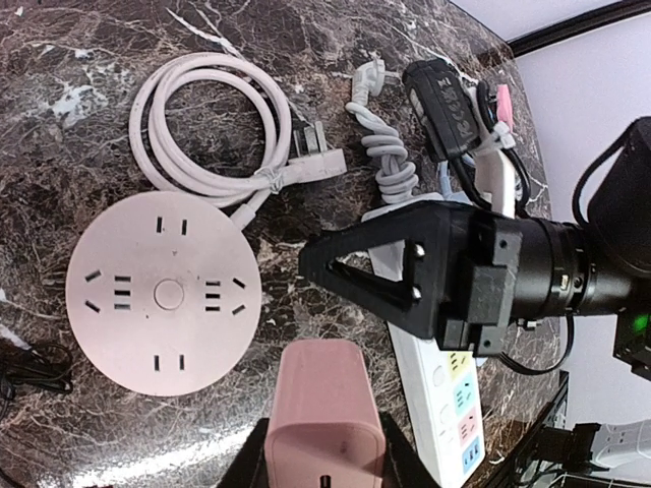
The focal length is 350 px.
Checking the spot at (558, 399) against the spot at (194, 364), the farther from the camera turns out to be the spot at (558, 399).
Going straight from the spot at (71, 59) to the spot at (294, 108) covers 15.8 centimeters.
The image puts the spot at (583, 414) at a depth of 57.0 centimeters.
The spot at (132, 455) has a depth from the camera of 15.6 centimeters.
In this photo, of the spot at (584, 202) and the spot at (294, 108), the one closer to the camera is the spot at (294, 108).
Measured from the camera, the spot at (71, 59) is 15.1 centimeters away.
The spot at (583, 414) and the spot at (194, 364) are 85.2 centimeters apart.
